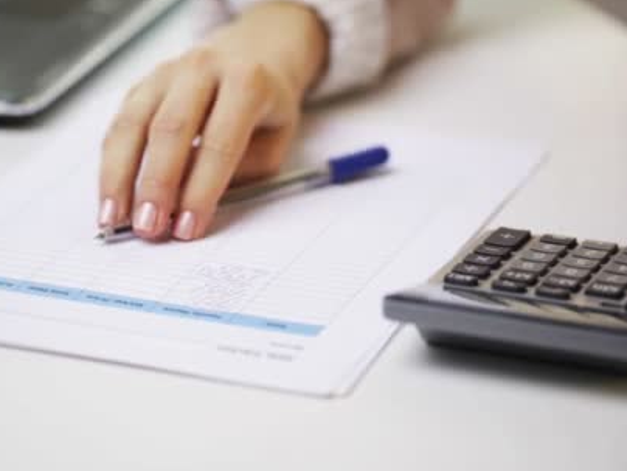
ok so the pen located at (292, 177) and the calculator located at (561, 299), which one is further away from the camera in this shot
pen

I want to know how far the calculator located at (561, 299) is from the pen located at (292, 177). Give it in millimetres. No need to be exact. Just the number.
205

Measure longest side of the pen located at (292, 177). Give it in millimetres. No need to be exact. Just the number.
143

